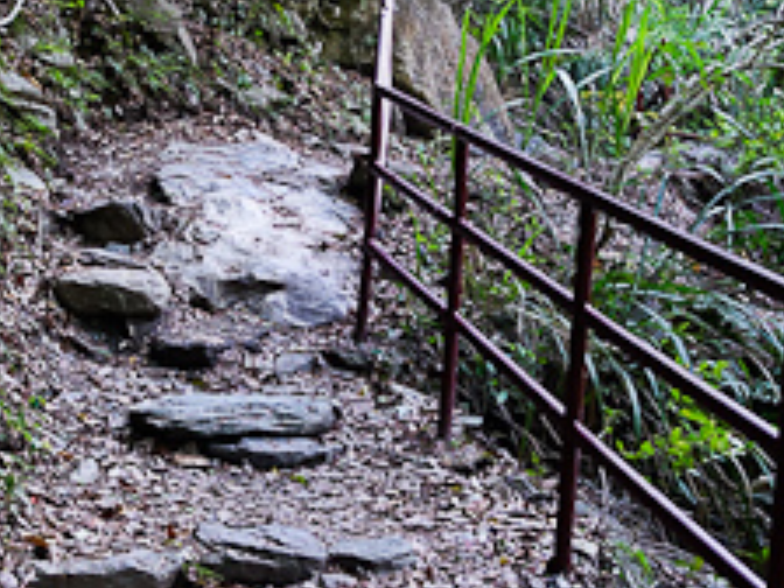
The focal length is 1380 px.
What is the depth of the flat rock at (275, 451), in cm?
424.2
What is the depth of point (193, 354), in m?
4.96
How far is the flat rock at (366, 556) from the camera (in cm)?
362.9
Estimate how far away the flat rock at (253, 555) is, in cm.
355.1
